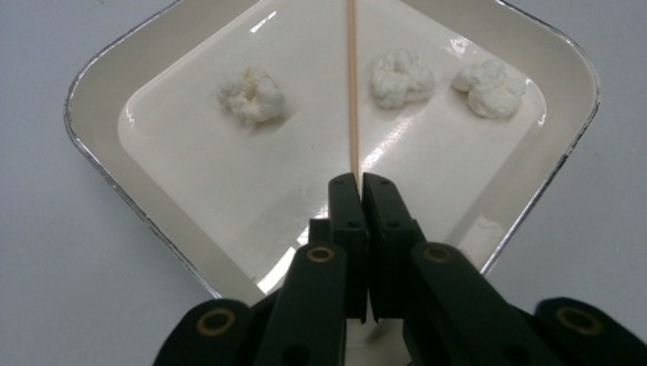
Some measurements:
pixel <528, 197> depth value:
11 cm
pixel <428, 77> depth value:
13 cm
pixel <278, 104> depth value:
12 cm
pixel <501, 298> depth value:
6 cm
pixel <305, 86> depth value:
14 cm
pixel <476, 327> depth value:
5 cm
